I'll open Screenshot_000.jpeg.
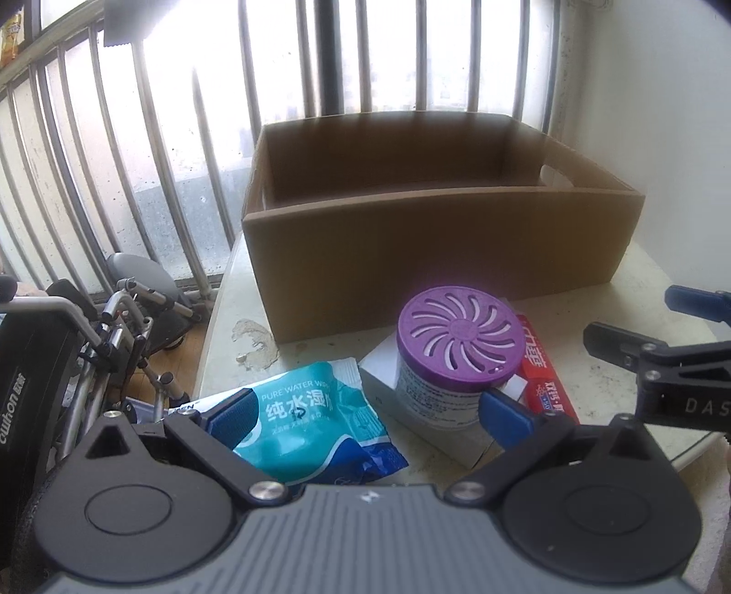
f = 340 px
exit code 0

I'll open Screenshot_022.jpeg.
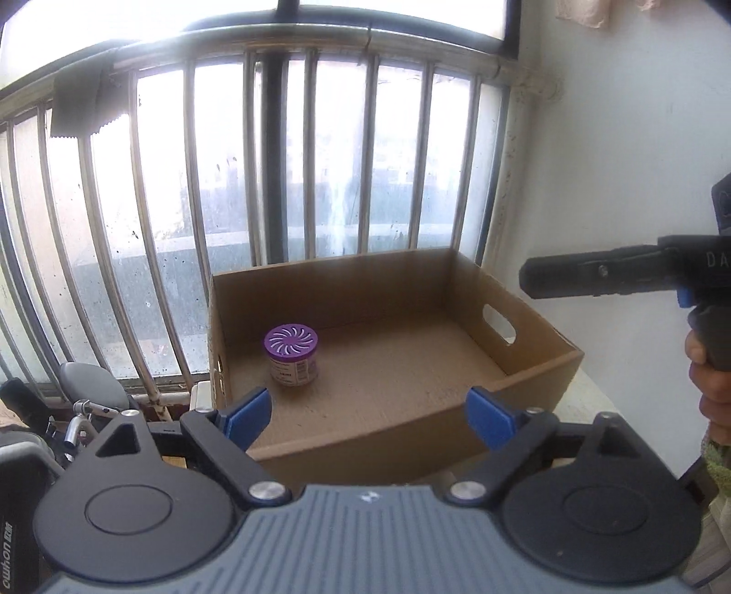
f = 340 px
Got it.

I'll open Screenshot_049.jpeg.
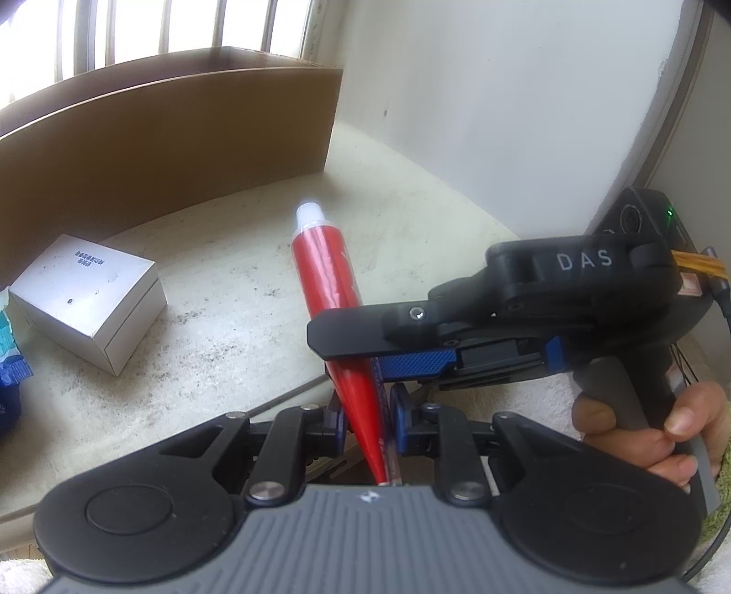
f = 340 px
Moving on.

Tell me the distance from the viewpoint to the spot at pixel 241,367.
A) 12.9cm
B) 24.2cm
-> A) 12.9cm
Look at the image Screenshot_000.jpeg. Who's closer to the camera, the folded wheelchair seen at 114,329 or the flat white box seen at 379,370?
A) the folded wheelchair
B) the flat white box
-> B) the flat white box
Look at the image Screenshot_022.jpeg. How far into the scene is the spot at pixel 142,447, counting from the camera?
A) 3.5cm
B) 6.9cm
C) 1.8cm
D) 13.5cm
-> B) 6.9cm
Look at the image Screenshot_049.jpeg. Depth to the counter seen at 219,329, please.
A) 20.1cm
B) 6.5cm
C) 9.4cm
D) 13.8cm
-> D) 13.8cm
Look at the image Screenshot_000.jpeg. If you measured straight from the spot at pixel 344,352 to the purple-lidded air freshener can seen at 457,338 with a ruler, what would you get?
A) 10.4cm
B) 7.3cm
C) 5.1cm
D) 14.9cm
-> D) 14.9cm
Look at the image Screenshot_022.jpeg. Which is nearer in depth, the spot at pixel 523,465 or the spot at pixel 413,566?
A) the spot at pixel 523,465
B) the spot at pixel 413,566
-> B) the spot at pixel 413,566
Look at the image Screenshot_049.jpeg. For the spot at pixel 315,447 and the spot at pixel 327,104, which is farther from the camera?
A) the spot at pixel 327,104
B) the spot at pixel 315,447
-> A) the spot at pixel 327,104
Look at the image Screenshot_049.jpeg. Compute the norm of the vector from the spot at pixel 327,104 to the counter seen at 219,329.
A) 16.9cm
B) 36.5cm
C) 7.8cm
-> A) 16.9cm
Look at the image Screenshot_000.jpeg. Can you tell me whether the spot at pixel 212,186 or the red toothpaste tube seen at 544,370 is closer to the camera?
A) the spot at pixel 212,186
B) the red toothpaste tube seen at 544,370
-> B) the red toothpaste tube seen at 544,370
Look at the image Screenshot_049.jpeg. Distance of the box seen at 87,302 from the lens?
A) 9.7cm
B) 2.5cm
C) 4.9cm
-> A) 9.7cm
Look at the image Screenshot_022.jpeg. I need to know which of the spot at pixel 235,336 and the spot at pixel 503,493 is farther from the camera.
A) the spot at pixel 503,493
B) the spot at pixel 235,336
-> B) the spot at pixel 235,336
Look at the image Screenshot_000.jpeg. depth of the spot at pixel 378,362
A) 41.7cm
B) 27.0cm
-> B) 27.0cm
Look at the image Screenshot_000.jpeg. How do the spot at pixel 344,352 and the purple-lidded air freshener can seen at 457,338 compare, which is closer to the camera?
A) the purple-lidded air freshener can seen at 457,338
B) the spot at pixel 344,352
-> A) the purple-lidded air freshener can seen at 457,338
